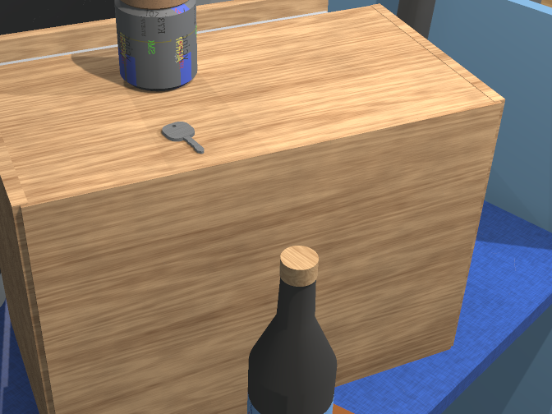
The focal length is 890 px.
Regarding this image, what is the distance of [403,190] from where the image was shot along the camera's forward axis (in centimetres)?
85.7

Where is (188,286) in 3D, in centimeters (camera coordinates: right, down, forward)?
(-7.9, 7.2, 80.8)

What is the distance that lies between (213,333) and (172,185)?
0.611ft

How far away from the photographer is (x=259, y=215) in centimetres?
79.6

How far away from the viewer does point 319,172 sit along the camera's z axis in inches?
31.44

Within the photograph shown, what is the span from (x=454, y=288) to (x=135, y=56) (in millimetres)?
430

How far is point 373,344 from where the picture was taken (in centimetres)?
97.4

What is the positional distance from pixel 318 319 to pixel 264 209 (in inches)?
6.71

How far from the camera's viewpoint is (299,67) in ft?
2.924

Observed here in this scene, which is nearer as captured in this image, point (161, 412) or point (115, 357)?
point (115, 357)

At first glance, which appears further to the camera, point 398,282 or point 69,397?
point 398,282

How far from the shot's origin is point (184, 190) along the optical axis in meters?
0.744

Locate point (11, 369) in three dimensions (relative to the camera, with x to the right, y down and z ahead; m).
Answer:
(-0.296, 0.181, 0.992)

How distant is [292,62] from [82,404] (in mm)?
393

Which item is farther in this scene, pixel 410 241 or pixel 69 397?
pixel 410 241

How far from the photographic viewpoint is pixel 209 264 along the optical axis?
2.637 ft

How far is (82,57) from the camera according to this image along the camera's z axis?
0.894m

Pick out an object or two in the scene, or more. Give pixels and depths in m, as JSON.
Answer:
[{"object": "key", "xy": [181, 134], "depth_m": 0.775}]
